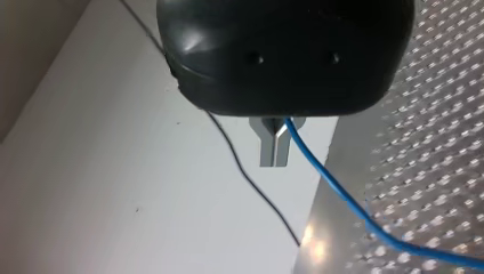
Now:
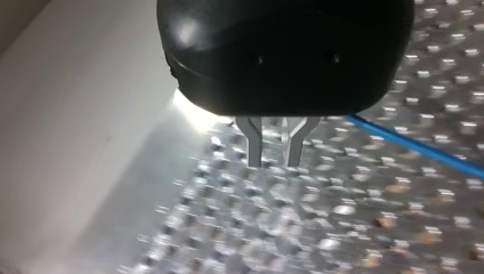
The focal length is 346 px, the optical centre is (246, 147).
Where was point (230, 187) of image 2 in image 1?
out of view
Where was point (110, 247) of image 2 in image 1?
out of view
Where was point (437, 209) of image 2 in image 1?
out of view
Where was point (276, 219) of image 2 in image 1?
out of view
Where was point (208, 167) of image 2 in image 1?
out of view
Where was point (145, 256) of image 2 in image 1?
out of view
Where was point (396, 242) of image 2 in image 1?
out of view
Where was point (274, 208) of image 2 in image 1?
out of view
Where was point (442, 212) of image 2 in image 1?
out of view
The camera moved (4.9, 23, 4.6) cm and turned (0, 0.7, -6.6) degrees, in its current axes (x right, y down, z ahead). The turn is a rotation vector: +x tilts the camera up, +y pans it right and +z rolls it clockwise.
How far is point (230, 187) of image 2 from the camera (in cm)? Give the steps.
Same point in image 1: out of view, so can't triangulate
Depth ≈ 21.1 cm
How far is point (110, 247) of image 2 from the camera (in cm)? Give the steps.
Same point in image 1: out of view, so can't triangulate
Depth ≈ 21.9 cm
